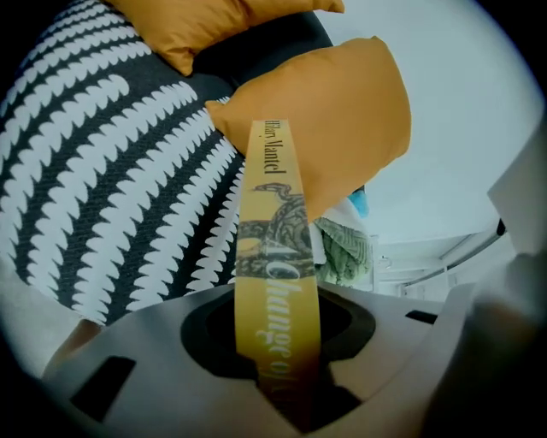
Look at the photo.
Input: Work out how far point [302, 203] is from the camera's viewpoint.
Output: Maybe 9.3 cm.
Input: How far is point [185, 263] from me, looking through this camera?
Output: I'd estimate 14.2 cm.
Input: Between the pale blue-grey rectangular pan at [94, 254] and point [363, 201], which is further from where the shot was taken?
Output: I'd need a view that shows the pale blue-grey rectangular pan, and this one doesn't.
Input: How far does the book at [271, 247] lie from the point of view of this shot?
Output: Maybe 8.0 cm.
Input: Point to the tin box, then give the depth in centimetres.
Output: The camera can't see the tin box from here.
